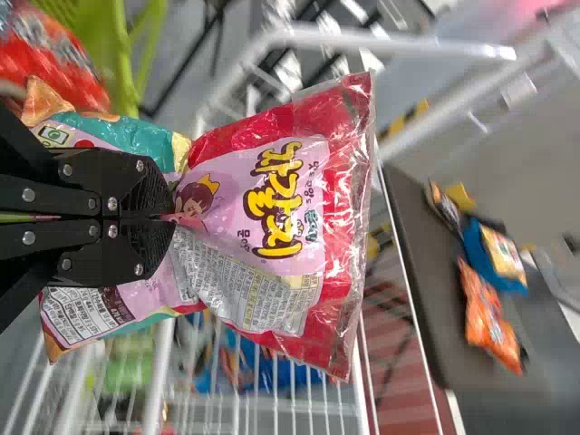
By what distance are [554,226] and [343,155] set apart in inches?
79.14

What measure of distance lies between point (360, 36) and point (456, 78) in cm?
168.2

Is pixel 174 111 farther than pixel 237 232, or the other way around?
pixel 174 111

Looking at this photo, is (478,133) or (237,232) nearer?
(237,232)

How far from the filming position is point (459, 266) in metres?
1.214

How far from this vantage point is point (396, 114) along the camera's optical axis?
2.080m

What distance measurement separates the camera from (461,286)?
1.171 meters

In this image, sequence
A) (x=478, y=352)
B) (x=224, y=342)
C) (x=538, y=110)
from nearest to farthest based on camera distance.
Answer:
1. (x=224, y=342)
2. (x=478, y=352)
3. (x=538, y=110)

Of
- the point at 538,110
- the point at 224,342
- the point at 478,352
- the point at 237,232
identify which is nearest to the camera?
the point at 237,232

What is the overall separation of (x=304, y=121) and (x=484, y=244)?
1.340 metres

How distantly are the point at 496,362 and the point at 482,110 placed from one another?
42.99 inches

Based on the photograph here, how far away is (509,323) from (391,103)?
1394 millimetres

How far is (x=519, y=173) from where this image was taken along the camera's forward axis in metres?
1.511

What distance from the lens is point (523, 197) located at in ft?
5.265

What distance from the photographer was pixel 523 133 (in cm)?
146.9

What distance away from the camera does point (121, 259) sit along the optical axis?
0.414 feet

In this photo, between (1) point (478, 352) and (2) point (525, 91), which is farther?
(2) point (525, 91)

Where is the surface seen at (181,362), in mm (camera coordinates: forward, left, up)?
(493, 156, -204)

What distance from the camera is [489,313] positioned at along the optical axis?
111.7cm

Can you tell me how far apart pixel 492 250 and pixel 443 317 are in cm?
42.0

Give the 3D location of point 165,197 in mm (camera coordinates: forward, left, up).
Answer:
(152, 55, 8)

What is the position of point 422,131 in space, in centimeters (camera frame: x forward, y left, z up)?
(51.9, -18.8, 12.2)

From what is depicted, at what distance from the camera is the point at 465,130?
164.7 cm
